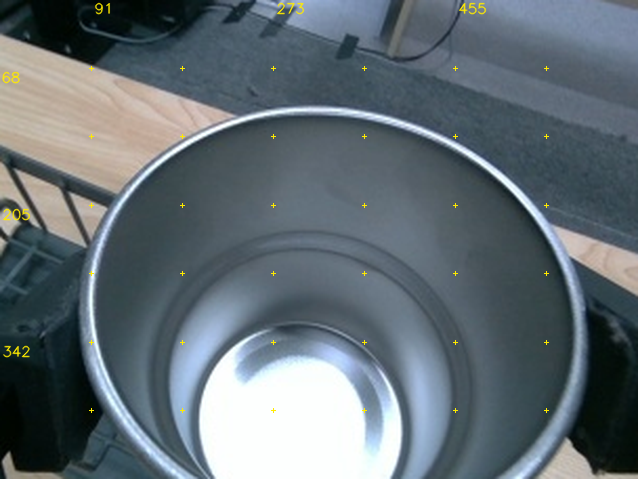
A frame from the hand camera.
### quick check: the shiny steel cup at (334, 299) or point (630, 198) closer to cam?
shiny steel cup at (334, 299)

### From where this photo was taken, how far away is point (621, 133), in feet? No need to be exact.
5

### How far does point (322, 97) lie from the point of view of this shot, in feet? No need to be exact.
4

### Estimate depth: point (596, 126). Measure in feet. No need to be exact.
5

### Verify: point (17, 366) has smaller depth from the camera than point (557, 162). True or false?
True.

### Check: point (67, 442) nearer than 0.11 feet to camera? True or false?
False.

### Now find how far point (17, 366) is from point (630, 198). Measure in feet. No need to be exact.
5

